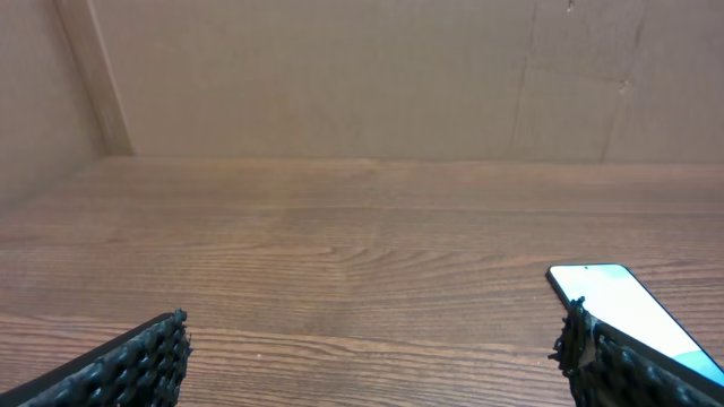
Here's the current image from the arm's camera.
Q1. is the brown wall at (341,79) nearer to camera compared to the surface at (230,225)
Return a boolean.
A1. False

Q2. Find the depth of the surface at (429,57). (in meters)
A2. 0.541m

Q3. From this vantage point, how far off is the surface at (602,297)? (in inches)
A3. 12.4in

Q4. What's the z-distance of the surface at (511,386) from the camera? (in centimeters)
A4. 25.9cm

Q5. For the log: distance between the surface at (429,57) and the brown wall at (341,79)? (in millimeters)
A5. 137mm

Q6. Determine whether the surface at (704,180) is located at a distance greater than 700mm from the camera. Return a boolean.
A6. False

